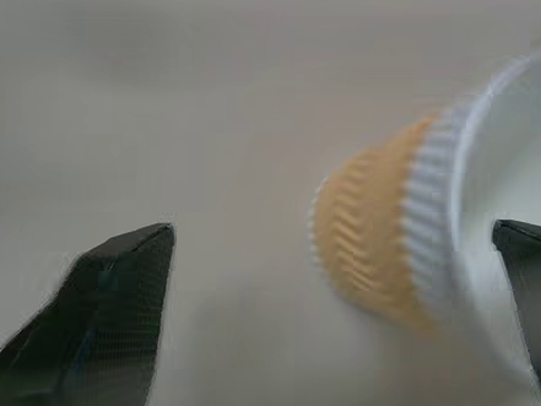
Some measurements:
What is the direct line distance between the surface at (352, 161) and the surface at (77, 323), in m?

roughly 0.124 m

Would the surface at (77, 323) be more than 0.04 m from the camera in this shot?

yes

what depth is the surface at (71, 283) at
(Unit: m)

roughly 0.071 m

